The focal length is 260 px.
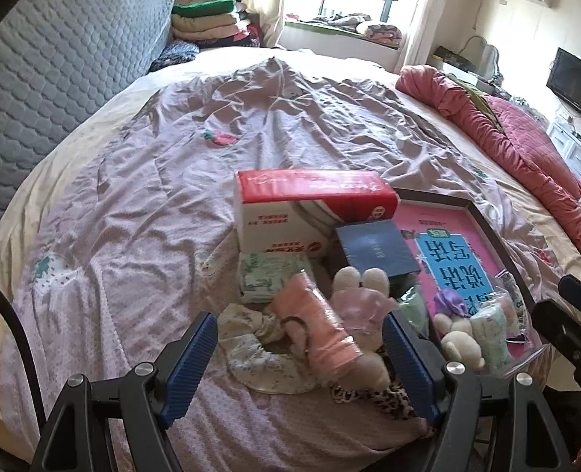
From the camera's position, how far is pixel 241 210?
0.245 meters

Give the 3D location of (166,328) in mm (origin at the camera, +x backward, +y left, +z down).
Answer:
(-211, 115, 84)

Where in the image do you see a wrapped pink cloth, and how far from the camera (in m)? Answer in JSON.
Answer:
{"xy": [322, 327], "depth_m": 0.190}

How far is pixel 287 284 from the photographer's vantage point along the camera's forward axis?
23.4 cm

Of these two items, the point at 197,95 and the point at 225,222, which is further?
the point at 197,95

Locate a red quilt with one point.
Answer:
[518, 126]

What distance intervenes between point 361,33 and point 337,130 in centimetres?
279.2

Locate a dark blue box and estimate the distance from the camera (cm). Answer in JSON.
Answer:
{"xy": [375, 252], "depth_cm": 24.7}

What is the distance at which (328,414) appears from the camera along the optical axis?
0.603 feet

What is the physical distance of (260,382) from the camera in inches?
7.59

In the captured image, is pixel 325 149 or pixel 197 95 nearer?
pixel 325 149

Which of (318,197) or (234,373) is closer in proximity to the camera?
(234,373)

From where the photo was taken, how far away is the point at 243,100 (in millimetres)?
578

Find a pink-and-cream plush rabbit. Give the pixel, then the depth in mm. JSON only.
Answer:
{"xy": [358, 297], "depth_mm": 203}

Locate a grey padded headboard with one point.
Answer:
[48, 75]

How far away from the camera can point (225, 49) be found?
1.294m

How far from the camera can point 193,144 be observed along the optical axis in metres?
0.432

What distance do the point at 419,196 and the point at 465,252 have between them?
0.118 metres

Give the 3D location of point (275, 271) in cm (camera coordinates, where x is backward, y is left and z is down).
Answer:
(-26.0, 1.5, 3.6)

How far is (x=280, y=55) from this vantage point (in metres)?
1.254

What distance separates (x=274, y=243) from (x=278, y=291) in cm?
5.5

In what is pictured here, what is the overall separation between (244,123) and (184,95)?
7.72 inches
